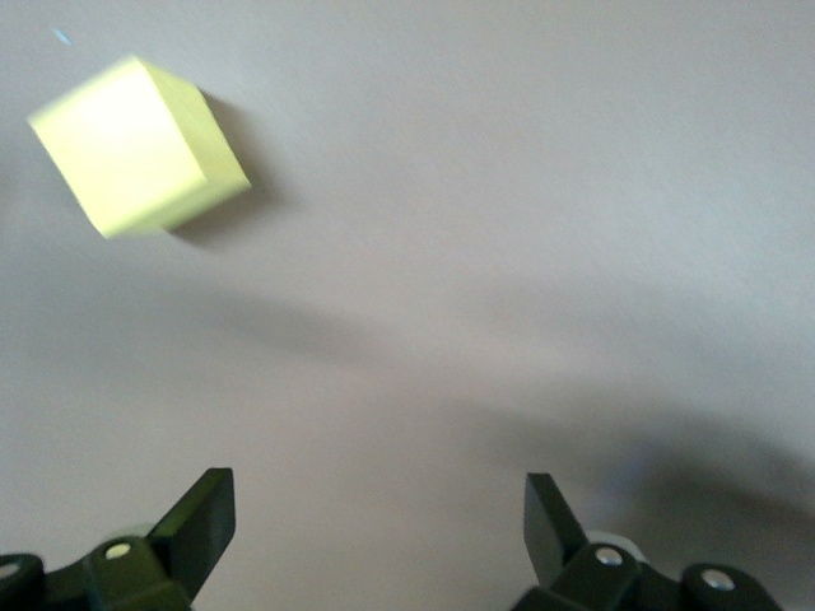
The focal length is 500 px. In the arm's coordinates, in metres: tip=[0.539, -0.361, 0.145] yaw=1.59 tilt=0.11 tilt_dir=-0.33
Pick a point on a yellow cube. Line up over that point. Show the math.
Yellow cube: pixel (136, 145)
Spot straight below the gripper: (404, 363)
Offset right in the picture ≈ -0.122 m
Offset up in the picture ≈ 0.128 m
Picture right, in the arm's axes = (cos(yaw), sin(yaw)) = (cos(1.59), sin(1.59)) = (-0.019, 1.000)
Picture up, in the arm's axes = (-sin(yaw), cos(yaw)) = (-1.000, -0.019)
Move = offset right × picture right + offset up × picture up = -0.122 × (-0.019, 1.000) + 0.128 × (-1.000, -0.019) = (-0.126, -0.124) m
Goal = tip + move = (0.539, -0.361) + (-0.126, -0.124) = (0.413, -0.485) m
Distance to move = √((-0.126)² + (-0.124)²) = 0.177 m
Lined up before the move (within 0.02 m)? 0.177 ≥ 0.02, so no
